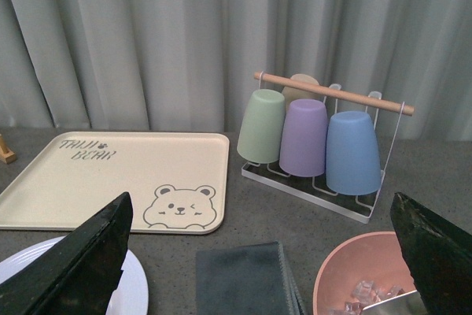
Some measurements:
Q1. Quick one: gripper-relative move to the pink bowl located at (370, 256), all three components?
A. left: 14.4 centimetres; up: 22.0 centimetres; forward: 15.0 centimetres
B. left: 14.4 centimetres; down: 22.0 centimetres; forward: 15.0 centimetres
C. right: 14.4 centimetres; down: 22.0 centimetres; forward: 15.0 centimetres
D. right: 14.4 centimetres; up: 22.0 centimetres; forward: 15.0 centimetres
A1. C

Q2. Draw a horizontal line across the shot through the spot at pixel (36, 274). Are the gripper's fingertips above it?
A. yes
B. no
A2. A

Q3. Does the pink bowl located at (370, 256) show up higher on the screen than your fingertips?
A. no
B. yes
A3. A

